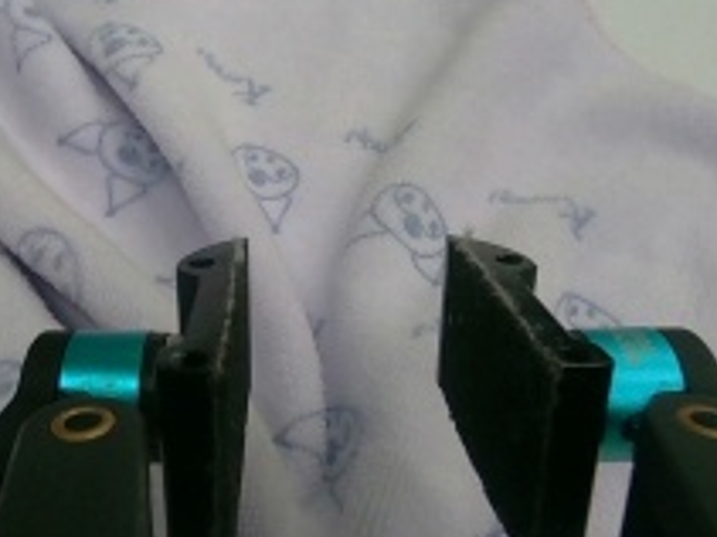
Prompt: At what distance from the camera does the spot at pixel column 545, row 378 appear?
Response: Estimated at 3.1 in.

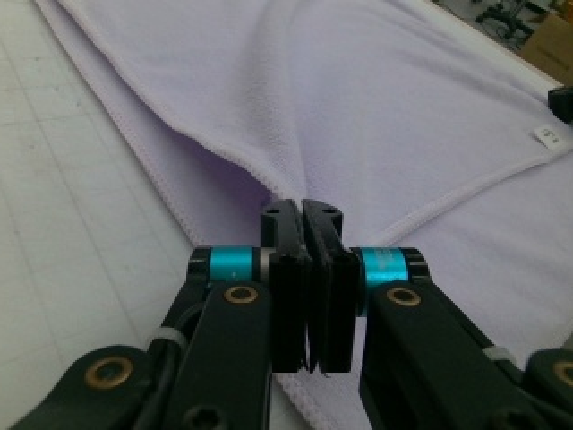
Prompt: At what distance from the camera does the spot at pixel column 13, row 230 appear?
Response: Estimated at 4.7 in.

